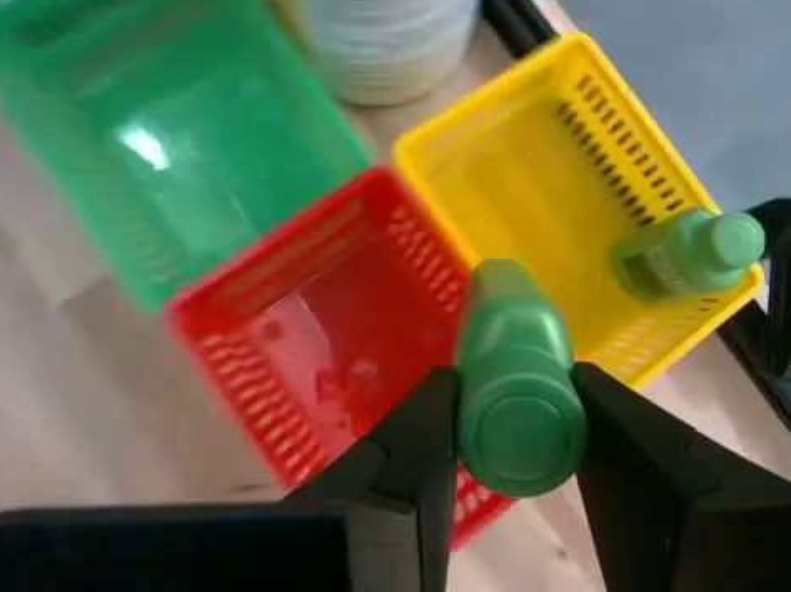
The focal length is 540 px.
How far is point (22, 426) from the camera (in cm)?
25.8
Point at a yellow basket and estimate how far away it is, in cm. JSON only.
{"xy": [566, 175], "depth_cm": 30.3}
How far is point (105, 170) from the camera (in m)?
0.264
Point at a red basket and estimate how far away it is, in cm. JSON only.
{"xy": [316, 352], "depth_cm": 27.6}
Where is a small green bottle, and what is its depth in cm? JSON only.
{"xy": [511, 384], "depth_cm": 8.4}
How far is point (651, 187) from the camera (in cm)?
28.0
